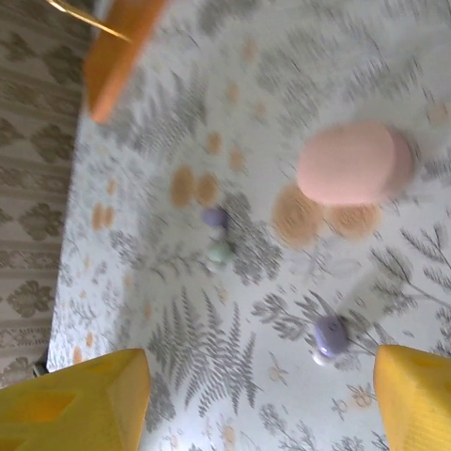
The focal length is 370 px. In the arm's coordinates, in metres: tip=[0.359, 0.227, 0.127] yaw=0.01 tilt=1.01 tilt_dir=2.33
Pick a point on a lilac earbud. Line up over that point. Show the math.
Lilac earbud: at (328, 331)
Going straight down, the gripper lands at: (439, 337)
Gap right in the picture ≈ -0.053 m
Gap up in the picture ≈ 0.002 m
Picture right, in the arm's axes = (cos(yaw), sin(yaw)) = (cos(0.01), sin(0.01)) = (1.000, 0.010)
Picture up, in the arm's axes = (-sin(yaw), cos(yaw)) = (-0.010, 1.000)
Move = gap right · picture right + gap up · picture up = -0.053 · (1.000, 0.010) + 0.002 · (-0.010, 1.000) = (-0.053, 0.001) m
Target = tip + move = (0.359, 0.227) + (-0.053, 0.001) = (0.306, 0.228) m
Length of the move = √((-0.053)² + 0.001²) = 0.053 m
Already lined up (within 0.02 m)? 0.053 ≥ 0.02, so no
